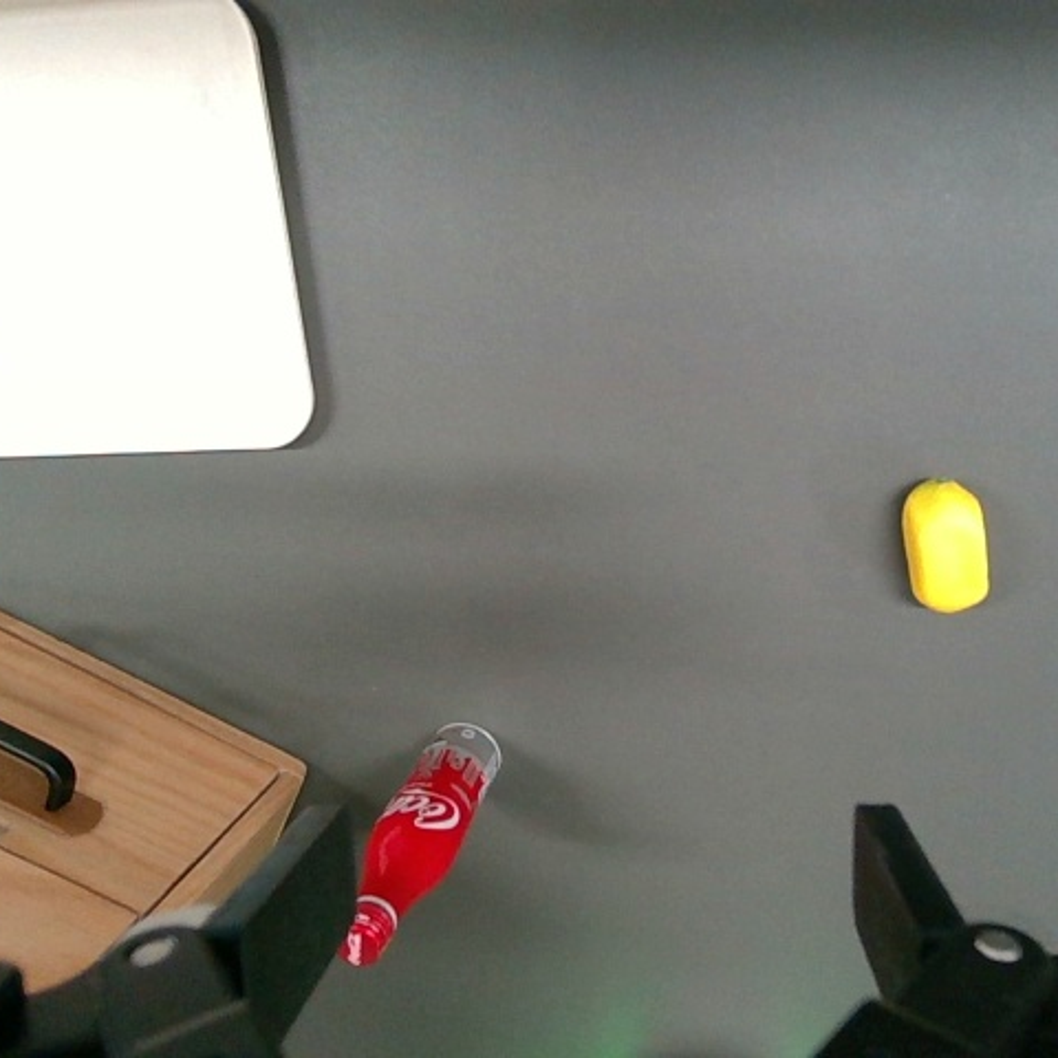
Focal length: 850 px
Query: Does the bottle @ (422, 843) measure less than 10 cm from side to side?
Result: Yes.
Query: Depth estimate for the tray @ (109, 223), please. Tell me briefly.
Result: The estimated depth of the tray @ (109, 223) from the camera is 52.2 cm.
